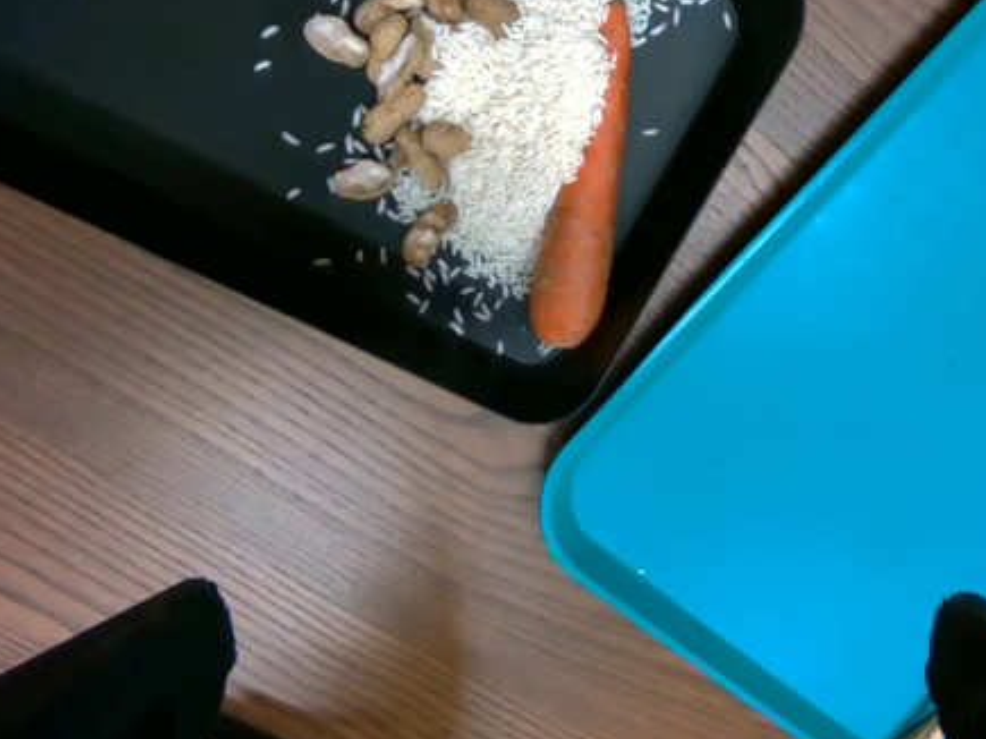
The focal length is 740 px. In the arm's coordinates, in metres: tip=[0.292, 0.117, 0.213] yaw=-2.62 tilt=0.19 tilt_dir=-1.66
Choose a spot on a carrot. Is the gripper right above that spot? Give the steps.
Carrot: pixel (576, 245)
Going straight down, the gripper lands at: (523, 291)
Offset right in the image ≈ 0.020 m
Offset up in the image ≈ 0.020 m
Image right, in the arm's axes = (cos(yaw), sin(yaw)) = (cos(-2.62), sin(-2.62)) = (-0.867, -0.498)
Image up, in the arm's axes = (-sin(yaw), cos(yaw)) = (0.498, -0.867)
Move = offset right · image right + offset up · image up = 0.020 · (-0.867, -0.498) + 0.020 · (0.498, -0.867) = (-0.007, -0.027) m
New position = tip + move = (0.292, 0.117) + (-0.007, -0.027) = (0.285, 0.090) m
Length of the move = √((-0.007)² + (-0.027)²) = 0.028 m
Lined up (within 0.02 m)? 0.028 ≥ 0.02, so no
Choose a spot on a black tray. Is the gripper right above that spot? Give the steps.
Black tray: pixel (155, 153)
Going straight down, the gripper lands at: (523, 291)
Offset right in the image ≈ -0.135 m
Offset up in the image ≈ 0.051 m
Image right, in the arm's axes = (cos(yaw), sin(yaw)) = (cos(-2.62), sin(-2.62)) = (-0.867, -0.498)
Image up, in the arm's axes = (-sin(yaw), cos(yaw)) = (0.498, -0.867)
Move = offset right · image right + offset up · image up = -0.135 · (-0.867, -0.498) + 0.051 · (0.498, -0.867) = (0.142, 0.023) m
New position = tip + move = (0.292, 0.117) + (0.142, 0.023) = (0.434, 0.140) m
Length of the move = √(0.142² + 0.023²) = 0.144 m
Lined up (within 0.02 m)? 0.144 ≥ 0.02, so no
